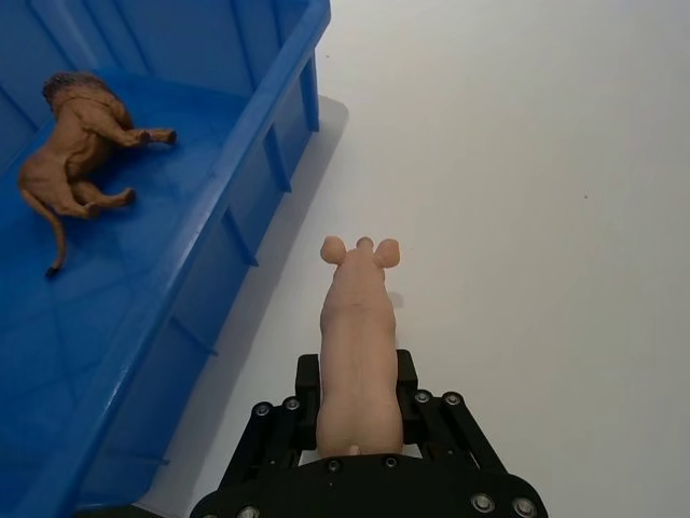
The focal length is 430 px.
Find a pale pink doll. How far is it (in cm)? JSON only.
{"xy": [358, 345], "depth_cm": 15.0}
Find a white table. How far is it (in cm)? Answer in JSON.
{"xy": [518, 163], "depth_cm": 24.4}
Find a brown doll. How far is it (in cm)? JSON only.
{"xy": [82, 145], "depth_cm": 21.5}
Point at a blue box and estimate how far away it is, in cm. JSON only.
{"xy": [221, 183], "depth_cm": 15.2}
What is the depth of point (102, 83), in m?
0.232
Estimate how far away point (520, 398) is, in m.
0.183
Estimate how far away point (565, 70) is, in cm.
27.7
